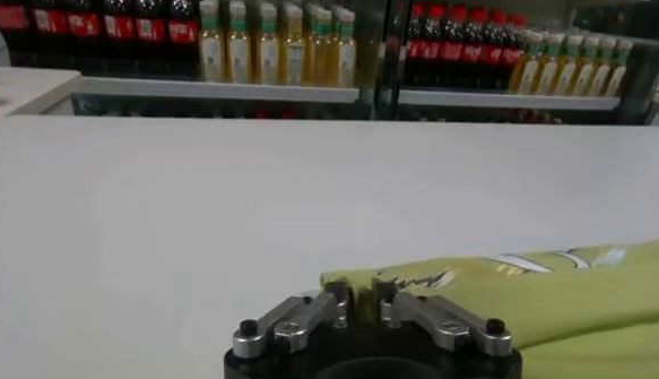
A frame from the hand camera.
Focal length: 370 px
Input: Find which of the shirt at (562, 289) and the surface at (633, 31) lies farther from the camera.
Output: The surface at (633, 31) is more distant.
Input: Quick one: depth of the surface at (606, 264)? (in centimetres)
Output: Depth: 29.1 cm.
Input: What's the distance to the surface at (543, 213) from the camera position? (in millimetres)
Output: Approximately 386 mm.
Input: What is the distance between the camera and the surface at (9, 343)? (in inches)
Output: The camera is 7.9 in from the surface at (9, 343).
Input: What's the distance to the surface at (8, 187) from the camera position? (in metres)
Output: Roughly 0.335 m.
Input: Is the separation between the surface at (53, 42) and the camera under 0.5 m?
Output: no
